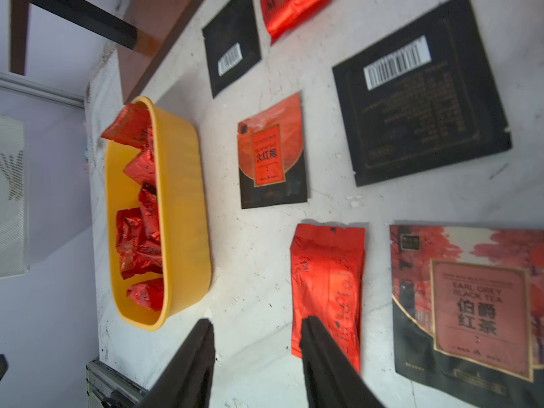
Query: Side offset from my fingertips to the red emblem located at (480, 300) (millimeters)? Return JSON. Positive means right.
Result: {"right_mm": 119}
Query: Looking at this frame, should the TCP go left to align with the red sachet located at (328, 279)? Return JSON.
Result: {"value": false}
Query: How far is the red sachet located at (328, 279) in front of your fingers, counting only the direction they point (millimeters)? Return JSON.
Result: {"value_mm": 62}
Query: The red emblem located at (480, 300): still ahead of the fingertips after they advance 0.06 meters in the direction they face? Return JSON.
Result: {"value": false}
